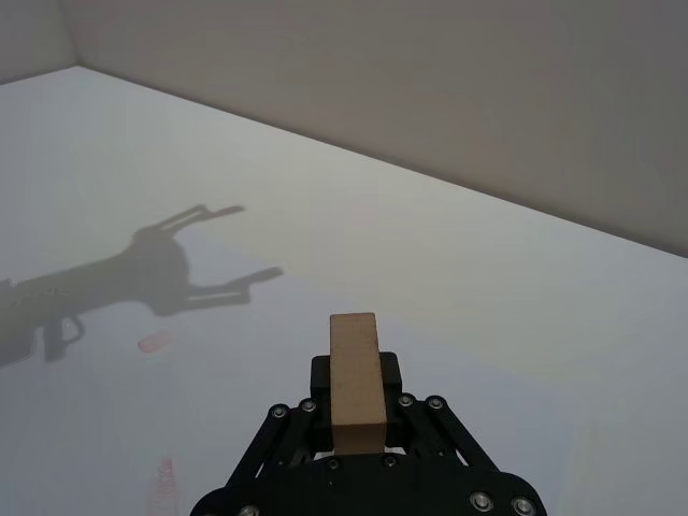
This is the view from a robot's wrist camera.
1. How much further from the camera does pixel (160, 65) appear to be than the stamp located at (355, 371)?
39.6 cm
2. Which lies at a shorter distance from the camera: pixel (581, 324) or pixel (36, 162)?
Pixel (581, 324)
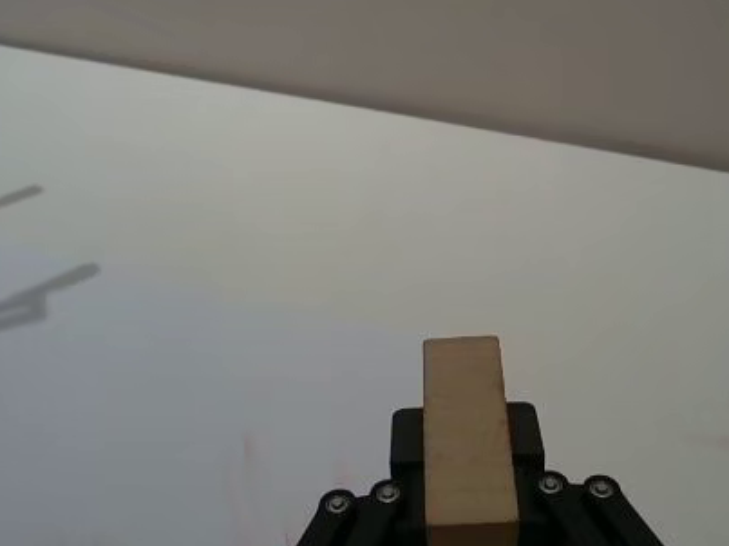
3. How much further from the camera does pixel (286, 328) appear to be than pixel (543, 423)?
5.0 cm
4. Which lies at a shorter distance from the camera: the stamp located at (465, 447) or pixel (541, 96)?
The stamp located at (465, 447)
